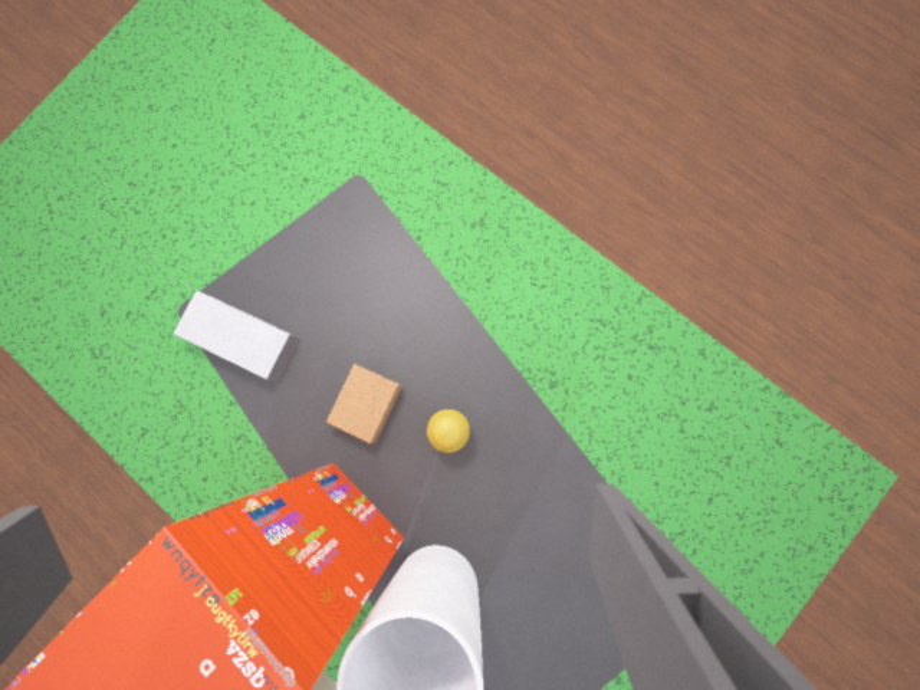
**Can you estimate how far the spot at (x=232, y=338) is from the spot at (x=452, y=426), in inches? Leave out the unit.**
10

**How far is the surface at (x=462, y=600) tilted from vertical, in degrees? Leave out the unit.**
2

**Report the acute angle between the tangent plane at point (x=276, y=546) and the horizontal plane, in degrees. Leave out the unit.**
90

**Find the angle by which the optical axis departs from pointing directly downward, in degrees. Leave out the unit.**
8

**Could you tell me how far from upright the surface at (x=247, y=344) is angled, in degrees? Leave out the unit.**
90

